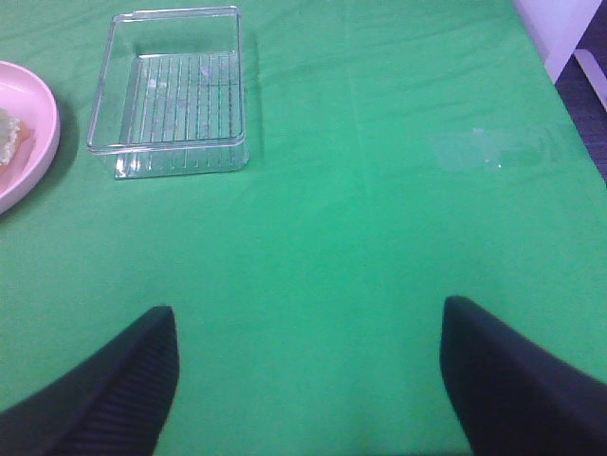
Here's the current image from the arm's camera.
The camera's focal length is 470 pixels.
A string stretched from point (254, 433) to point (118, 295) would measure 15 centimeters.
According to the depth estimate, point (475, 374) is 10 centimeters from the camera.
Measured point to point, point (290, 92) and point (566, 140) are 28 centimeters apart.
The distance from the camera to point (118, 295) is 37 centimeters.
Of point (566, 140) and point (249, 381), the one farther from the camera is point (566, 140).
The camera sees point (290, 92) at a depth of 50 centimeters.
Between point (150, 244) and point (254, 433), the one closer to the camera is point (254, 433).
